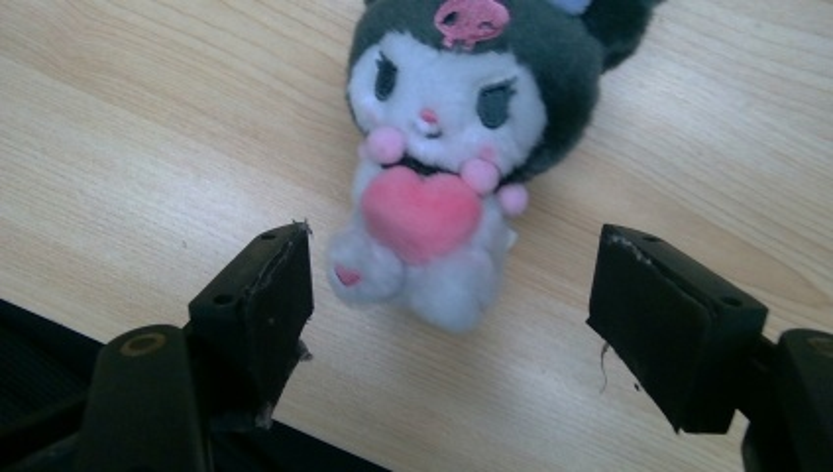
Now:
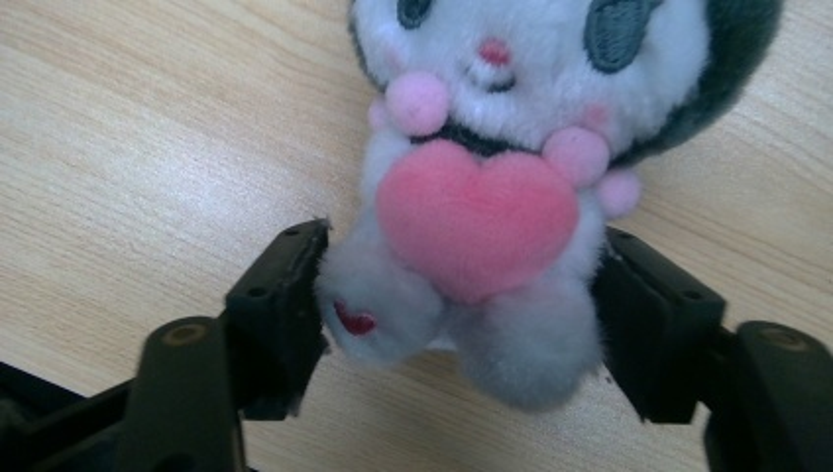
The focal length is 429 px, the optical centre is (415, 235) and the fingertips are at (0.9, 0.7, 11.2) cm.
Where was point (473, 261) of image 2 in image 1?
[416, 237]
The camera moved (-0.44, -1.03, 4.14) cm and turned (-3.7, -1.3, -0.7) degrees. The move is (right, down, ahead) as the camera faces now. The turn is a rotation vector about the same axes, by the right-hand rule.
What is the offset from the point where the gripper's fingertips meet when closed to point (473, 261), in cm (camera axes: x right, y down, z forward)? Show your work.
Same point in image 1: (416, 237)
Lens distortion: small
Without the rotation = (416, 237) rotated by (3.7, 1.3, 0.7) degrees = (426, 209)
Disparity in y = 209 − 261 = -52 px
Pixels from centre = 209 − 235 = -26 px
Depth = (focal length × move down − pixels from centre × move ahead) ÷ disparity = (429 × (-1.03) − (-26) × 4.14) ÷ (-52) = (-441.87 − (-107.64)) ÷ (-52) = -334.23 ÷ (-52) = 6.4 cm
Right of the camera = (x − centre x) × depth ÷ focal length = (473 − 415) × 6.4 ÷ 429 = 0.9 cm
Down from the camera = (y − centre y) × depth ÷ focal length = (261 − 235) × 6.4 ÷ 429 = 0.4 cm
Offset = (right, down, depth) − fingertips = (0.9, 0.4, 6.4) − (0.9, 0.7, 11.2) = (0.0, -0.3, -4.8) cm
Between the fingers? maybe
